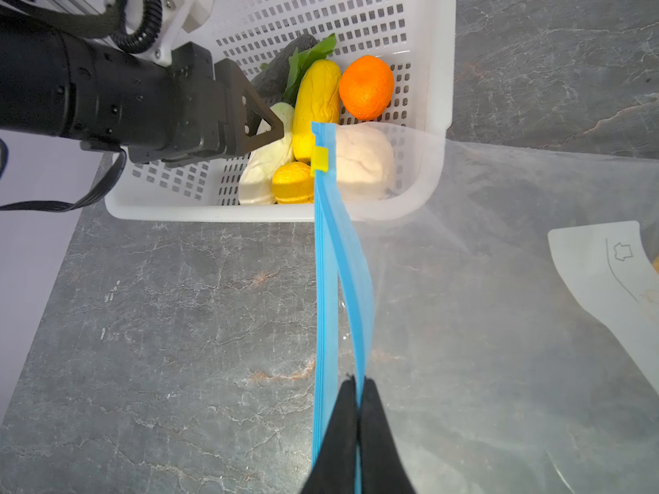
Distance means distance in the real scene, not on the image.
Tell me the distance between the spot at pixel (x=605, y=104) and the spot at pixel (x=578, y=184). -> Close to 7.7 cm.
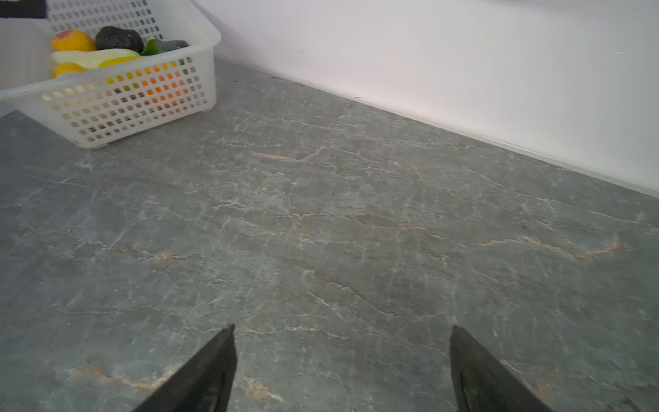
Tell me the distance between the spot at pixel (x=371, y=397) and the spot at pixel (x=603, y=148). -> Close to 46.2 cm.
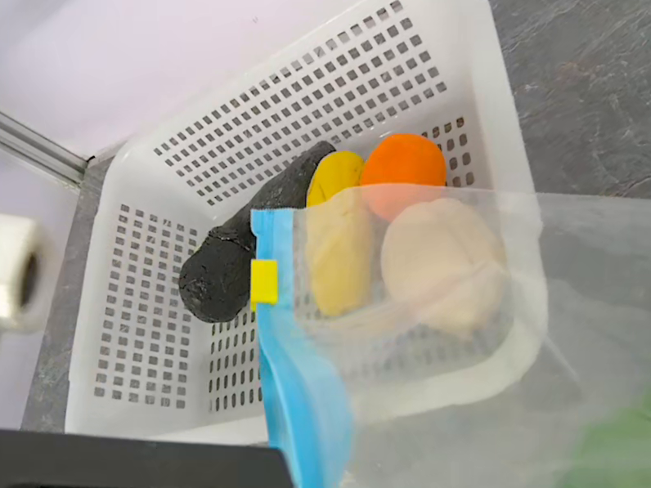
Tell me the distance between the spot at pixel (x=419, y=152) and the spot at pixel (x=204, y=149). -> Close to 20.1 cm.
